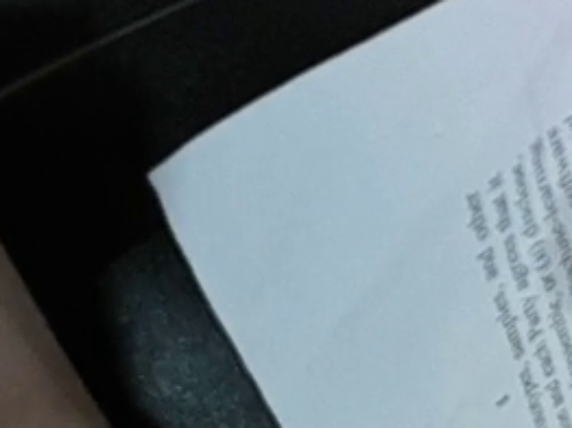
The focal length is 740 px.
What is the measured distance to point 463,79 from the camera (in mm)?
99

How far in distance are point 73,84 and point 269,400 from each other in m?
0.043

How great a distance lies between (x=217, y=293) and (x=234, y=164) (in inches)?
0.57

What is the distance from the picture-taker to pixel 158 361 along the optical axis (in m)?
0.081

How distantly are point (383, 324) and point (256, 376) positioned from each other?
19 mm

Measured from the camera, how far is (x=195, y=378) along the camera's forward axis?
83mm

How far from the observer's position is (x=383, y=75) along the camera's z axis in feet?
0.304

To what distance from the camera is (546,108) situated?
0.107 metres

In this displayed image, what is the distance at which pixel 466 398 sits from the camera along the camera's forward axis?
10.3 centimetres

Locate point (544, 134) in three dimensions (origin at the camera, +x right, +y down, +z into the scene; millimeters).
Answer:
(39, -12, 106)

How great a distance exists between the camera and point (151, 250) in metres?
0.080

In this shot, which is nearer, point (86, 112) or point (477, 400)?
point (86, 112)

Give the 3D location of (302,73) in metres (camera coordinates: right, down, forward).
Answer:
(0.002, -0.017, 0.087)

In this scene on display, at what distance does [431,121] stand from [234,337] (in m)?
0.038

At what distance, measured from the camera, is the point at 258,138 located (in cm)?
8.4

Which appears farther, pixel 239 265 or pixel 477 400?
pixel 477 400

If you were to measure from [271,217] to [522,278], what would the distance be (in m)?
0.044

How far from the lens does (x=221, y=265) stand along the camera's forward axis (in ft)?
0.271

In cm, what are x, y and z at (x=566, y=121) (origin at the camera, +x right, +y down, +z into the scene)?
(4.3, -1.5, 10.9)
